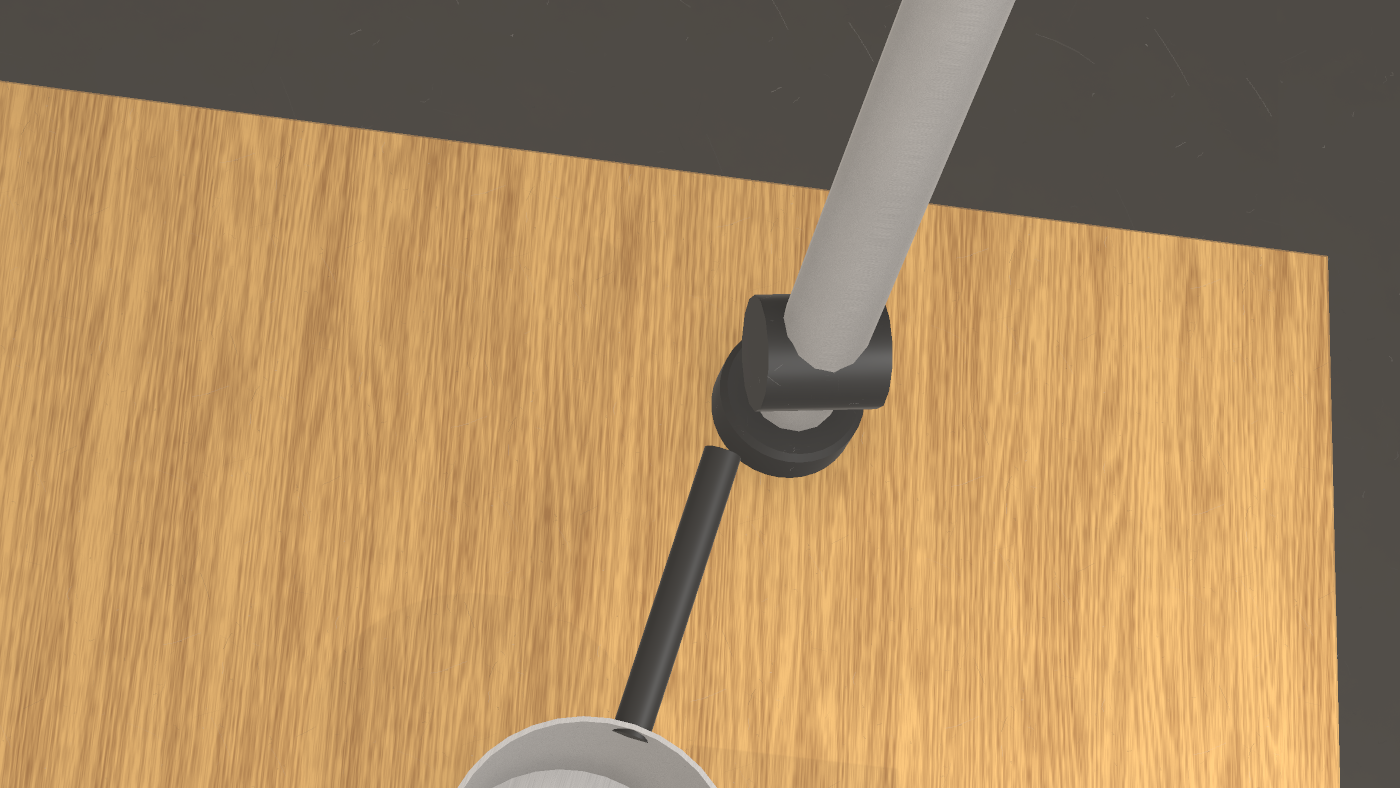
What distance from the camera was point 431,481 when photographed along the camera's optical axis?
199.9 centimetres

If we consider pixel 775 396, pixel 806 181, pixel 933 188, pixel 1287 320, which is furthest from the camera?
pixel 806 181

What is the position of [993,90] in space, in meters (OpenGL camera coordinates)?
(0.262, 0.271, -2.992)

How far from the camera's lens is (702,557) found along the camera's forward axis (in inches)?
74.58

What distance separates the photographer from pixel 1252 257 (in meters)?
2.164

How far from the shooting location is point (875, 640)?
2.016m

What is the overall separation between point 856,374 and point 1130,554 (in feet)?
0.792

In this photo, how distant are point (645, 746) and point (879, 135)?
1.247 feet

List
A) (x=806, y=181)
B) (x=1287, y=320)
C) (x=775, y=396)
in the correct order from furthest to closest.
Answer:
1. (x=806, y=181)
2. (x=1287, y=320)
3. (x=775, y=396)

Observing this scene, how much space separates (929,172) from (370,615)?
44.3 cm

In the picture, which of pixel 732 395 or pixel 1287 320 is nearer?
pixel 732 395

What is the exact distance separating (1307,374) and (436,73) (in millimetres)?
1007

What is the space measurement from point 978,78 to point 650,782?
0.473m

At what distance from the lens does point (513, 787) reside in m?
1.935

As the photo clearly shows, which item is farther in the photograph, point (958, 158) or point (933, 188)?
point (958, 158)

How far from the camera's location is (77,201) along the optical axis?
2023 millimetres

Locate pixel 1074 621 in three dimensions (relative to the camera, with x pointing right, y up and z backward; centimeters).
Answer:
(22.9, -13.9, -204.5)

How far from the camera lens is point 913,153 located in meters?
1.748

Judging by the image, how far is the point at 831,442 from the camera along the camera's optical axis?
202.0 cm

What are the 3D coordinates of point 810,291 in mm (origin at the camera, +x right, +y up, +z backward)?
(62, 58, -1888)

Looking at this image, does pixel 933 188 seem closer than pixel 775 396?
Yes

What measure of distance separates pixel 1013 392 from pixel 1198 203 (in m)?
0.943

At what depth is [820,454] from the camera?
6.621ft
